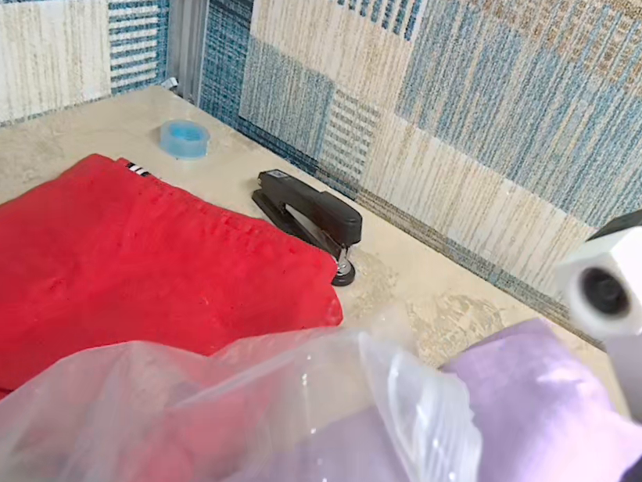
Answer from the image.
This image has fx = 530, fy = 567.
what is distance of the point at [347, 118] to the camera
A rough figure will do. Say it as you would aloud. twenty-eight inches
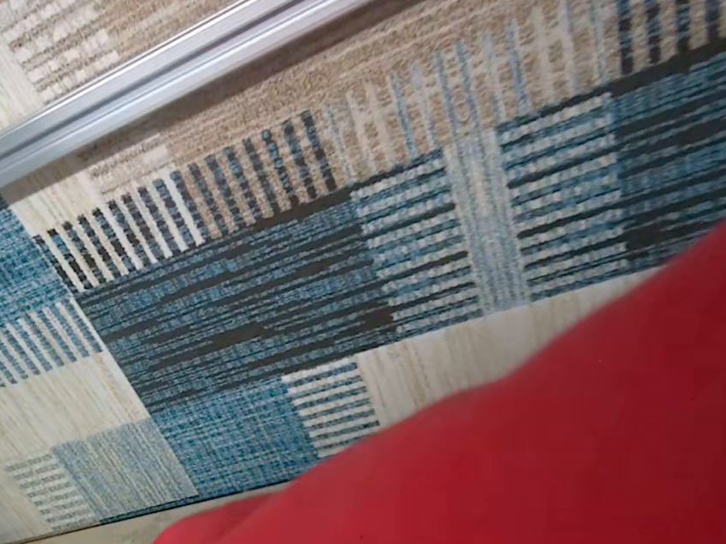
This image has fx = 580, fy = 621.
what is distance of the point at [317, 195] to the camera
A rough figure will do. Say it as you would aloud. eighteen inches
